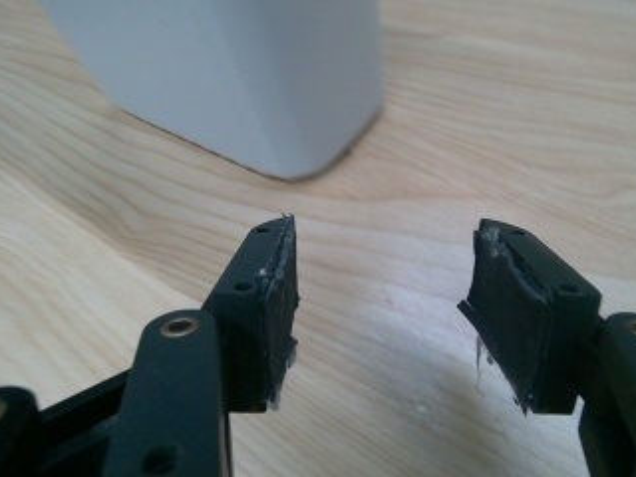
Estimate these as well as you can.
Depth estimate for the surface at (175, 388), please.
Answer:
5.8 cm
What's the distance to the surface at (275, 279) from the camera position?
Answer:
8.2 cm
How far away does the surface at (102, 159) sit from the point where this was shot?
Answer:
21.0 cm
Find the distance between the surface at (102, 159) and the surface at (38, 46).
Answer:
14.3 cm
Identify the one closer to the camera: the surface at (452, 46) or the surface at (372, 213).
Answer:
the surface at (372, 213)
how far apart the surface at (273, 126) and the surface at (275, 279)
Answer:
8.2 cm
Measure the straight-line distance from the surface at (372, 213) to the surface at (175, 388).
Answer:
11.3 cm
